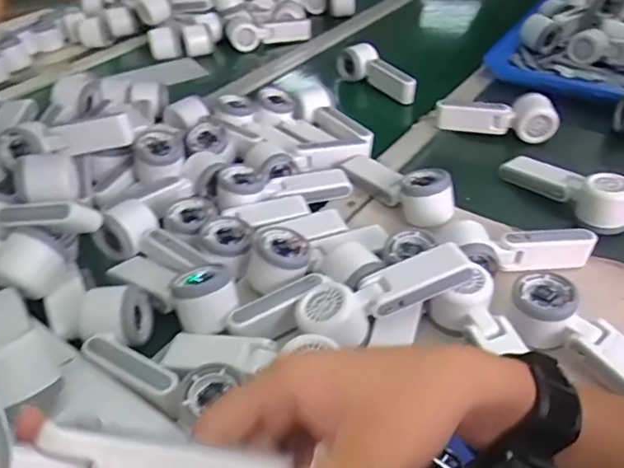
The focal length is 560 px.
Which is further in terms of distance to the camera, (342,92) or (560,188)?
(342,92)

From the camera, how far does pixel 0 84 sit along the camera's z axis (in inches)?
39.65

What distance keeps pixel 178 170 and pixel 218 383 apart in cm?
33.8

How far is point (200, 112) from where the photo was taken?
0.82 meters

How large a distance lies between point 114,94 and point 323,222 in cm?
43.7

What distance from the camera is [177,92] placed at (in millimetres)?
1078

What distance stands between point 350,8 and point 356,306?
2.849 ft

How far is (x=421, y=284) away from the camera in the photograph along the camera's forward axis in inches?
19.79

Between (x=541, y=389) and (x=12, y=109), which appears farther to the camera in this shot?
(x=12, y=109)

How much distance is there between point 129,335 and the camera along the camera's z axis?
520 millimetres

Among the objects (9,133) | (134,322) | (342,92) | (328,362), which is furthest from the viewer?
(342,92)

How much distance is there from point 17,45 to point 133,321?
2.533ft

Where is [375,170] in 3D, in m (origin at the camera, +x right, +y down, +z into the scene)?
(0.082, -0.081, 0.717)

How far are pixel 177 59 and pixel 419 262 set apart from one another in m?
0.69

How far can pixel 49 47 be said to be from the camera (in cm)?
114.1

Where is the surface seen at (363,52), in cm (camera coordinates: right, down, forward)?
(8.8, -31.1, 95.4)

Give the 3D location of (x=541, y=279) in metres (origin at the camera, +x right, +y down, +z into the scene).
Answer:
(0.221, 0.044, 0.534)

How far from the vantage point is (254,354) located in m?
0.49

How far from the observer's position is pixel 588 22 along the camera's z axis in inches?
43.26

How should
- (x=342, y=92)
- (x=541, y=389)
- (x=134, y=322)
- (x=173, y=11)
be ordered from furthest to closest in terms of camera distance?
(x=173, y=11)
(x=342, y=92)
(x=134, y=322)
(x=541, y=389)

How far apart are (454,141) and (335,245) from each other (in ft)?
1.09

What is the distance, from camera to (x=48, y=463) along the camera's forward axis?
0.658ft

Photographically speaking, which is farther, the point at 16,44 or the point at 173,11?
the point at 173,11
